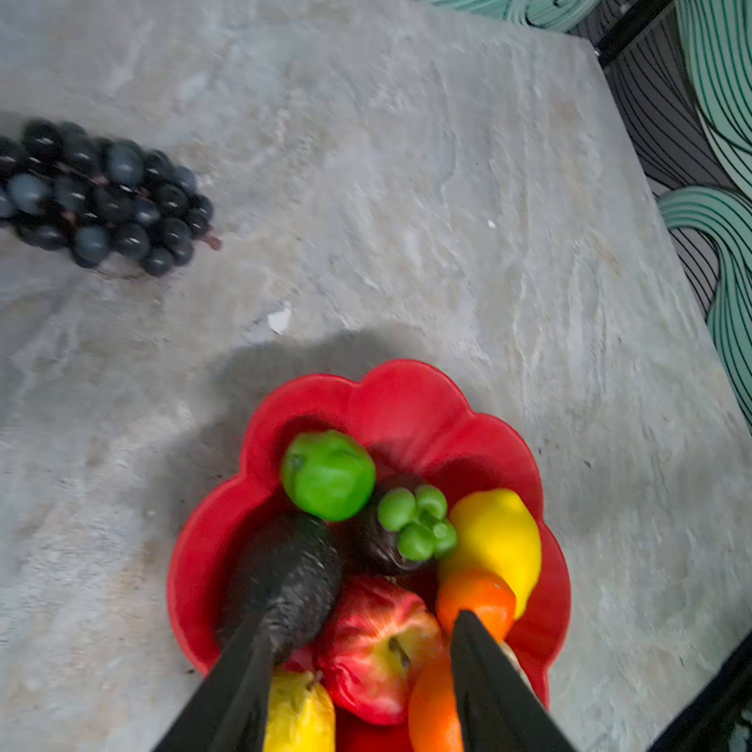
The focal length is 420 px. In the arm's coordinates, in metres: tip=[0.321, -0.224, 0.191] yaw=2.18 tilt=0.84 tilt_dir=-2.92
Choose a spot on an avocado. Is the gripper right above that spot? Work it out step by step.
Avocado: pixel (288, 580)
Where the gripper would land: (251, 573)
Offset right in the picture ≈ 0.017 m
Offset up in the picture ≈ -0.003 m
Picture right, in the arm's axes = (cos(yaw), sin(yaw)) = (cos(2.18), sin(2.18)) = (-0.572, 0.820)
Picture up, in the arm's axes = (-sin(yaw), cos(yaw)) = (-0.820, -0.572)
Move = offset right × picture right + offset up × picture up = 0.017 × (-0.572, 0.820) + (-0.003) × (-0.820, -0.572) = (-0.007, 0.016) m
Target = tip + move = (0.321, -0.224) + (-0.007, 0.016) = (0.314, -0.208) m
Length of the move = √((-0.007)² + 0.016²) = 0.017 m
Lined up (within 0.02 m)? 0.017 < 0.02, so yes
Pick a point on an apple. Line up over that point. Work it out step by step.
Apple: pixel (373, 644)
Where the gripper would land: (251, 573)
Offset right in the picture ≈ 0.061 m
Offset up in the picture ≈ -0.033 m
Picture right, in the arm's axes = (cos(yaw), sin(yaw)) = (cos(2.18), sin(2.18)) = (-0.572, 0.820)
Picture up, in the arm's axes = (-sin(yaw), cos(yaw)) = (-0.820, -0.572)
Move = offset right × picture right + offset up × picture up = 0.061 × (-0.572, 0.820) + (-0.033) × (-0.820, -0.572) = (-0.008, 0.069) m
Target = tip + move = (0.321, -0.224) + (-0.008, 0.069) = (0.313, -0.155) m
Length of the move = √((-0.008)² + 0.069²) = 0.069 m
Lined up to begin with (within 0.02 m)? 0.069 ≥ 0.02, so no
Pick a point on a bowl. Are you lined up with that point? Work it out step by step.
Bowl: pixel (393, 403)
Where the gripper would land: (251, 573)
Offset right in the picture ≈ 0.092 m
Offset up in the picture ≈ 0.095 m
Picture right, in the arm's axes = (cos(yaw), sin(yaw)) = (cos(2.18), sin(2.18)) = (-0.572, 0.820)
Picture up, in the arm's axes = (-sin(yaw), cos(yaw)) = (-0.820, -0.572)
Move = offset right × picture right + offset up × picture up = 0.092 × (-0.572, 0.820) + 0.095 × (-0.820, -0.572) = (-0.131, 0.021) m
Target = tip + move = (0.321, -0.224) + (-0.131, 0.021) = (0.190, -0.203) m
Length of the move = √((-0.131)² + 0.021²) = 0.133 m
Lined up (within 0.02 m)? 0.133 ≥ 0.02, so no
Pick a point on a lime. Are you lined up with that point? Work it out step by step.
Lime: pixel (327, 474)
Where the gripper would land: (251, 573)
Offset right in the picture ≈ 0.036 m
Offset up in the picture ≈ 0.046 m
Picture right, in the arm's axes = (cos(yaw), sin(yaw)) = (cos(2.18), sin(2.18)) = (-0.572, 0.820)
Picture up, in the arm's axes = (-sin(yaw), cos(yaw)) = (-0.820, -0.572)
Move = offset right × picture right + offset up × picture up = 0.036 × (-0.572, 0.820) + 0.046 × (-0.820, -0.572) = (-0.058, 0.003) m
Target = tip + move = (0.321, -0.224) + (-0.058, 0.003) = (0.263, -0.221) m
Length of the move = √((-0.058)² + 0.003²) = 0.058 m
Lined up (within 0.02 m)? 0.058 ≥ 0.02, so no
